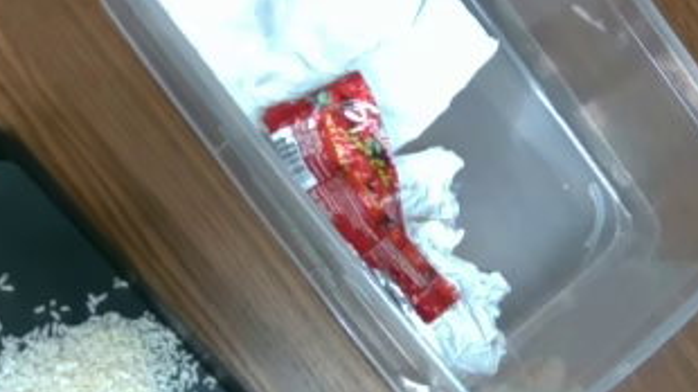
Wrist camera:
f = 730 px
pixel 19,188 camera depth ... 38 cm
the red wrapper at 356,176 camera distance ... 38 cm
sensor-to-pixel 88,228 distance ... 38 cm
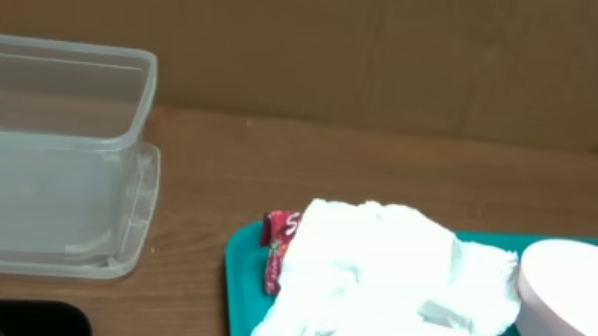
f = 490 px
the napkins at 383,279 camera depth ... 33 cm
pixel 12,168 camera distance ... 27 cm
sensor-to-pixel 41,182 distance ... 28 cm
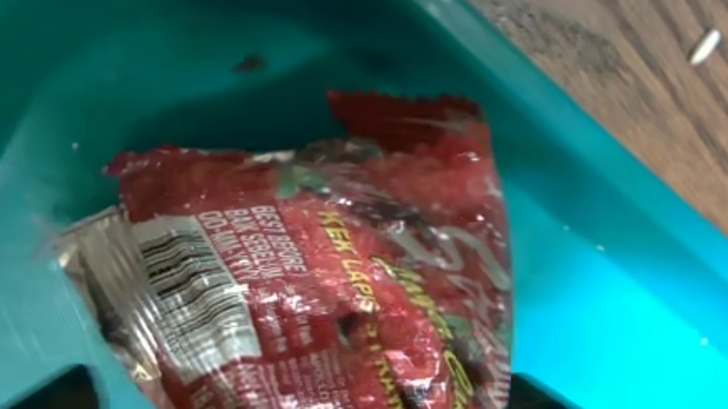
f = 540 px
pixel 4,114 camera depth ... 8 cm
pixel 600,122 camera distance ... 10 cm
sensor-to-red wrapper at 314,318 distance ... 7 cm
